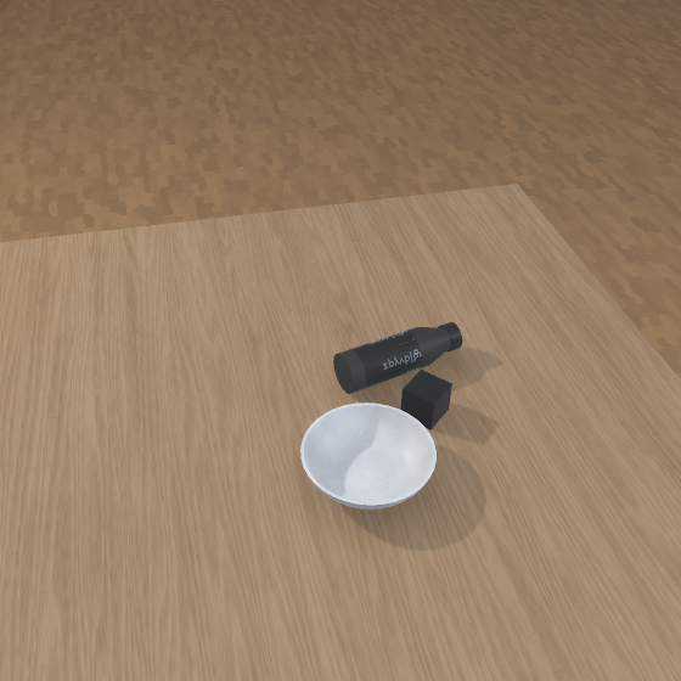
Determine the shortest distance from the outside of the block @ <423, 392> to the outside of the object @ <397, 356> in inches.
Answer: Approximately 0.8 inches
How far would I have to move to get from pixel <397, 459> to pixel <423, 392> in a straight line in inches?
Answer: Approximately 2.8 inches
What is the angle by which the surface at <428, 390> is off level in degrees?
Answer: Approximately 0 deg
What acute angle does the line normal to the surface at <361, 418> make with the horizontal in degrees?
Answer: Approximately 35 deg
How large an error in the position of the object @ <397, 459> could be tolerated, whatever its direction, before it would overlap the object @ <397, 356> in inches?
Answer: Approximately 1.4 inches
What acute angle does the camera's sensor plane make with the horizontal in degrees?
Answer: Approximately 50 deg
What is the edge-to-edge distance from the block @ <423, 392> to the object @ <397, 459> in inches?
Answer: Approximately 0.9 inches
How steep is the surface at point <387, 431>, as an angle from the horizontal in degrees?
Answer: Approximately 45 deg
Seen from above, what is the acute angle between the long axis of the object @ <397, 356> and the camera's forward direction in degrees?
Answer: Approximately 61 deg
